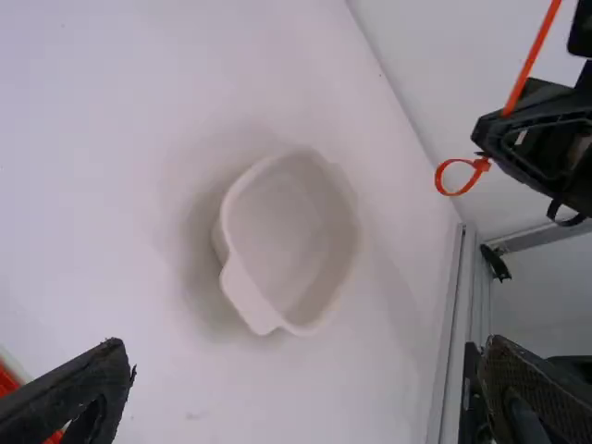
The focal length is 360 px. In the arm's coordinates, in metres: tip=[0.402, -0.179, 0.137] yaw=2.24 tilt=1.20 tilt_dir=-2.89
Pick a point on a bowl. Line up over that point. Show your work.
Bowl: at (286, 240)
Spot straight below the gripper: (83, 406)
Offset right in the picture ≈ 0.145 m
Offset up in the picture ≈ 0.163 m
Picture right, in the arm's axes = (cos(yaw), sin(yaw)) = (cos(2.24), sin(2.24)) = (-0.620, 0.784)
Picture up, in the arm's axes = (-sin(yaw), cos(yaw)) = (-0.784, -0.620)
Move = offset right × picture right + offset up × picture up = 0.145 × (-0.620, 0.784) + 0.163 × (-0.784, -0.620) = (-0.218, 0.013) m
Goal = tip + move = (0.402, -0.179) + (-0.218, 0.013) = (0.184, -0.166) m
Distance to move = √((-0.218)² + 0.013²) = 0.218 m
Lined up already (within 0.02 m)? 0.218 ≥ 0.02, so no
